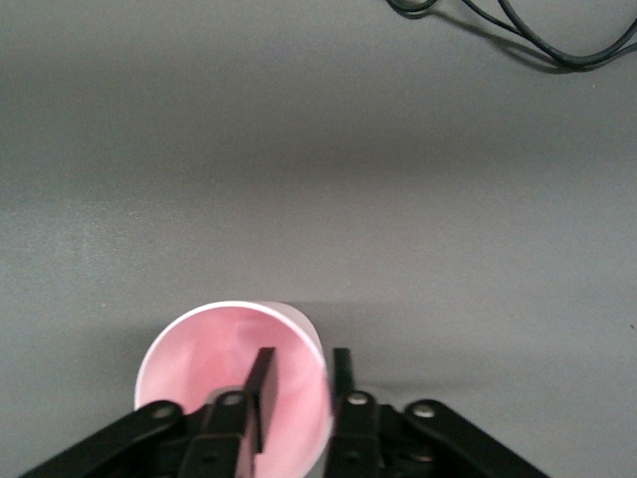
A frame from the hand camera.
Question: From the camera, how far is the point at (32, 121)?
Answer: approximately 23.7 cm

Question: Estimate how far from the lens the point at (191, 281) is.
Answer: approximately 23.2 cm

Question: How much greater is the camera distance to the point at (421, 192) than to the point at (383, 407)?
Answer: approximately 11.5 cm

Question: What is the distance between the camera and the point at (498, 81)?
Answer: approximately 24.4 cm

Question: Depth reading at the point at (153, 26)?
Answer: approximately 24.3 cm

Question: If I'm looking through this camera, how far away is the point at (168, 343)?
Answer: approximately 15.9 cm

